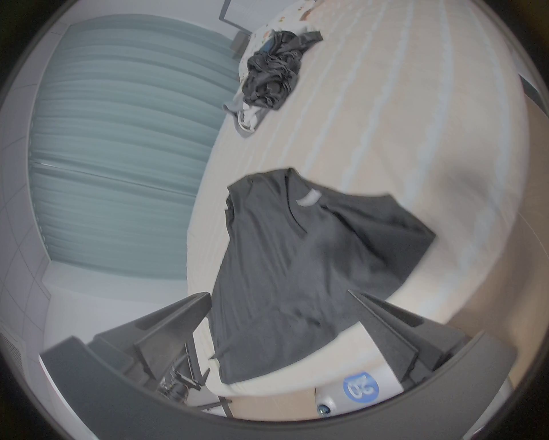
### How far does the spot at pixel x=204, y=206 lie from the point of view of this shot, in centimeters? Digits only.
85.9

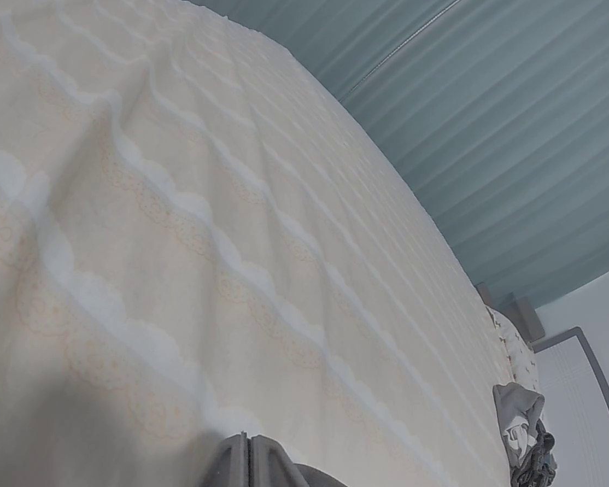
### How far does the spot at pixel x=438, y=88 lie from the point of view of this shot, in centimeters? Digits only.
127.4

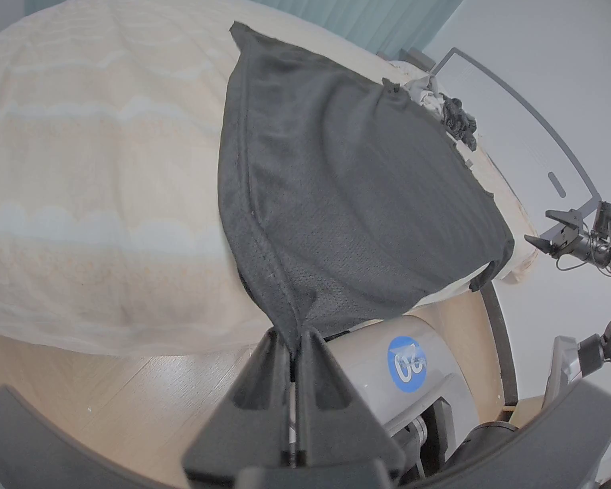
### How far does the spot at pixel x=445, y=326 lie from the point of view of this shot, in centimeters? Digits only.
86.3

